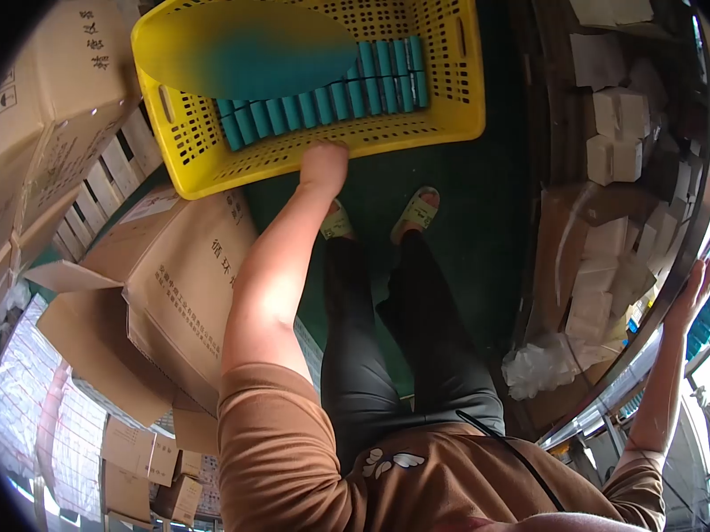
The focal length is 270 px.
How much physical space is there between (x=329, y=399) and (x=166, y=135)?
1.945 feet

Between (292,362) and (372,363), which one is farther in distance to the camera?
(372,363)

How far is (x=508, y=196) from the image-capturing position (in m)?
1.042

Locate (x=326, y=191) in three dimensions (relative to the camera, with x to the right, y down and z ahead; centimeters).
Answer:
(-4.2, -10.5, 37.4)

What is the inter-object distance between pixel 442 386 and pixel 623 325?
28.59 inches

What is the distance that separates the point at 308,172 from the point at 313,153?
0.106 ft

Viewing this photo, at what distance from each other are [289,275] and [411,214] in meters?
0.673

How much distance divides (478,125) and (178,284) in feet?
2.038

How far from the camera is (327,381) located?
1.685 ft

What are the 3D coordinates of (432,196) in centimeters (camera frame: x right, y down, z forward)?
(25.3, -23.3, 85.8)

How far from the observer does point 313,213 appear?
0.353m

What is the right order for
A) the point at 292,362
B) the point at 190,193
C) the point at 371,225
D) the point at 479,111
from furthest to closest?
1. the point at 371,225
2. the point at 190,193
3. the point at 479,111
4. the point at 292,362

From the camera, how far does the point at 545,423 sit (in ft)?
3.504

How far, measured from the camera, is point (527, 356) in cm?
102.5

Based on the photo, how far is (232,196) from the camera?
28.23 inches

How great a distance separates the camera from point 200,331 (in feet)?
1.564

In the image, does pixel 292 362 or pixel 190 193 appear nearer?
pixel 292 362

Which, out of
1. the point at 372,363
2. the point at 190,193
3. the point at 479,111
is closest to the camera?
the point at 479,111

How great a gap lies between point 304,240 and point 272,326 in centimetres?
12.4

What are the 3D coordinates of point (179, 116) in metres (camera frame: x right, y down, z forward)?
(-0.360, -0.302, 0.405)

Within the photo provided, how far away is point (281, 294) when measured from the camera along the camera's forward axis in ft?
0.907

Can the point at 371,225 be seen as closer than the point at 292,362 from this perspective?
No

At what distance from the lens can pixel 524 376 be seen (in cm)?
104.5
